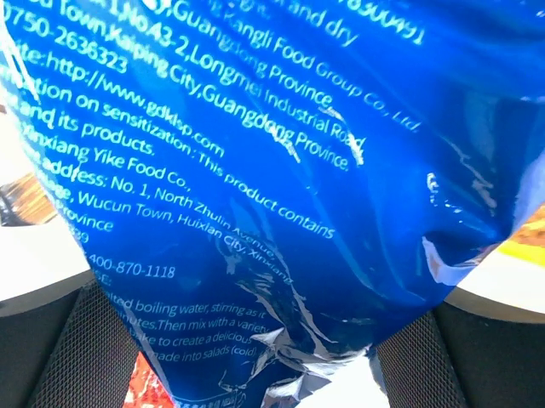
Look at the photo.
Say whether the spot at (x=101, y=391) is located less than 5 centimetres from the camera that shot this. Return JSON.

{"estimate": false}

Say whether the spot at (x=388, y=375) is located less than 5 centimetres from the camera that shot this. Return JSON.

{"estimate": false}

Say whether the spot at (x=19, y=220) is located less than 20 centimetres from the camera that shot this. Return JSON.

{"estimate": false}

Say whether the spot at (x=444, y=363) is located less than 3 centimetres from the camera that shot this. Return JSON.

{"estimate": false}

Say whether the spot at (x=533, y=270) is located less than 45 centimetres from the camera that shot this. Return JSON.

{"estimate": true}

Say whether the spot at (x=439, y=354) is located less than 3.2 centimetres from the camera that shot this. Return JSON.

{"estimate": false}

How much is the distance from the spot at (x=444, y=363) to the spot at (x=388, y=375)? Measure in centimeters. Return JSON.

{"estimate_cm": 3.9}

